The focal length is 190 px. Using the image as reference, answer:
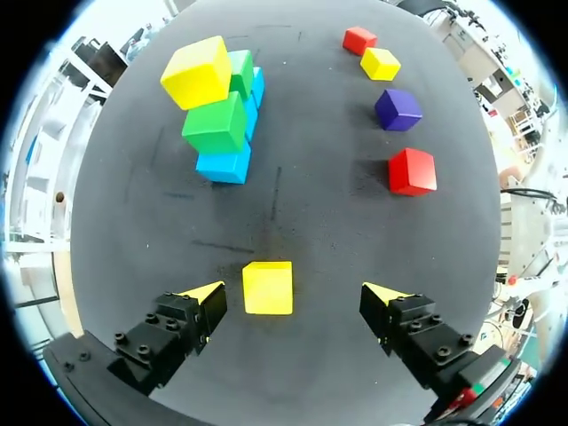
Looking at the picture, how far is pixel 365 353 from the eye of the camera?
13.0 cm

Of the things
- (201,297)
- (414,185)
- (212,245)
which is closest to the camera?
(201,297)

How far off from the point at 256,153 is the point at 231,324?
144 millimetres

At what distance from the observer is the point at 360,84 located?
152mm

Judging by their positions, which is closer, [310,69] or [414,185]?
[414,185]

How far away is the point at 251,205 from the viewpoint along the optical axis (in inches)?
5.52

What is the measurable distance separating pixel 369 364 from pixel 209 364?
0.16m

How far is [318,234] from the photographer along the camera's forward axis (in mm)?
139

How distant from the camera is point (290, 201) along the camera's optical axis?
14.1 cm

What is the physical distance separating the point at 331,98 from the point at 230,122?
0.11 metres

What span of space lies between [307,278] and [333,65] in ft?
0.72

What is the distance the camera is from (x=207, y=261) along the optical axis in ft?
0.45

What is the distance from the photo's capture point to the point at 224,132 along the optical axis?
0.285 feet

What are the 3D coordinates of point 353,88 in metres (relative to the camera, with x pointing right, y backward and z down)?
(0.063, -0.151, -0.132)

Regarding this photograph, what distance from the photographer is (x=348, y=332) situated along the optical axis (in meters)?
0.13

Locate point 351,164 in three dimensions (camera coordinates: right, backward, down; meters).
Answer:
(0.048, -0.144, -0.043)

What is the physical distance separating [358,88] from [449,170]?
5.20 inches

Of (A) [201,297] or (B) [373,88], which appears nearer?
(A) [201,297]

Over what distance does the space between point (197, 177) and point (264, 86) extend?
0.358 feet

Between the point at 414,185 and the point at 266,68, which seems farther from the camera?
the point at 266,68

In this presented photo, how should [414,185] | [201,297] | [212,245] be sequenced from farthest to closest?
[212,245]
[414,185]
[201,297]

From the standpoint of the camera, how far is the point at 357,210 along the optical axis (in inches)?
5.55

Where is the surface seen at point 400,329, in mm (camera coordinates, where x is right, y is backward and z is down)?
(44, -57, 46)
